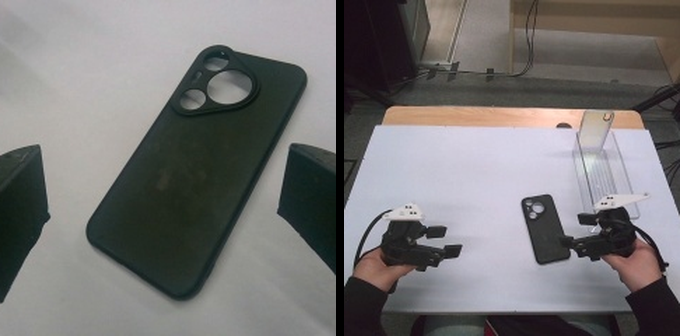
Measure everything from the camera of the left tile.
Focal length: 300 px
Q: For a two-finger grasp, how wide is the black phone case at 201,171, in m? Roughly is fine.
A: about 0.07 m
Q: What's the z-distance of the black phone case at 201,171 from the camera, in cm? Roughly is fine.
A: about 18 cm
